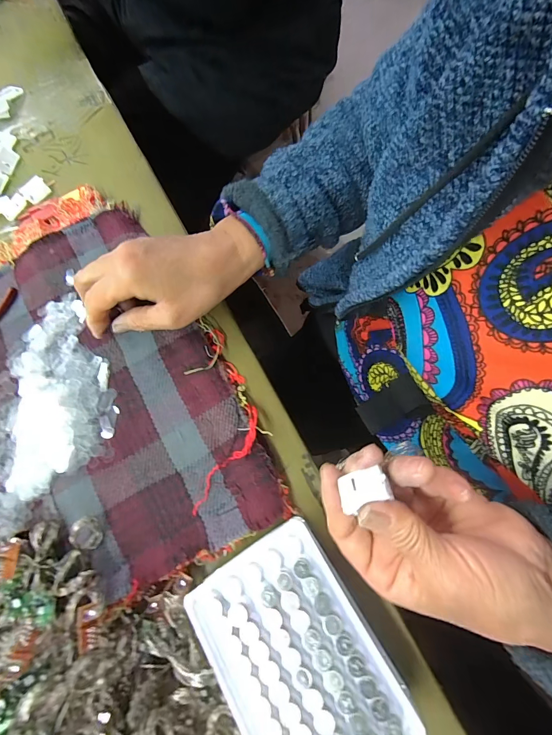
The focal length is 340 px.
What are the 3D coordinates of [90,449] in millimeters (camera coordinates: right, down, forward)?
(-150, 62, 278)

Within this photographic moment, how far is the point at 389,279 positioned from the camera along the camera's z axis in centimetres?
22.1

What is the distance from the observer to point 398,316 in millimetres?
266

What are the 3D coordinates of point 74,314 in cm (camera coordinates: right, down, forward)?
(-18.3, -5.1, 29.7)

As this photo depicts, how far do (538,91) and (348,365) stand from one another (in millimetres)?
299

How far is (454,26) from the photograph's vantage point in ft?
0.512

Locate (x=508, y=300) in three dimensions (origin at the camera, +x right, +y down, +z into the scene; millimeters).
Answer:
(133, -41, 200)

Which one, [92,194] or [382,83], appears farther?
[92,194]

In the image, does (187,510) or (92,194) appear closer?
(187,510)

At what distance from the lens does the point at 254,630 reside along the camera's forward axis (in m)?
0.239

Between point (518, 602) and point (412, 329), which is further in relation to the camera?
point (412, 329)

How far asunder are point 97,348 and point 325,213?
0.226m

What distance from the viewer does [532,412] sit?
218 mm

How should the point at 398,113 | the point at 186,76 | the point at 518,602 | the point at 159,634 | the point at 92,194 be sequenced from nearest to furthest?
the point at 518,602
the point at 398,113
the point at 159,634
the point at 92,194
the point at 186,76

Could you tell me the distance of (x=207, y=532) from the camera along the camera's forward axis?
264 millimetres

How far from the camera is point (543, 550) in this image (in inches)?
8.06

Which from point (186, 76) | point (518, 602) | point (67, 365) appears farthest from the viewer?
point (186, 76)

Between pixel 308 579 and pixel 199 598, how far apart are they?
7.5cm

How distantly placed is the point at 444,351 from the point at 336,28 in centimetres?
70.7

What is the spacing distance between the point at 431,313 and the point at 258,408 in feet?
0.497

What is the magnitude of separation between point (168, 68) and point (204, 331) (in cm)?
52.8

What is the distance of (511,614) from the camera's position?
0.604 feet

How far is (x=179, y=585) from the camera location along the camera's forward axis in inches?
10.06
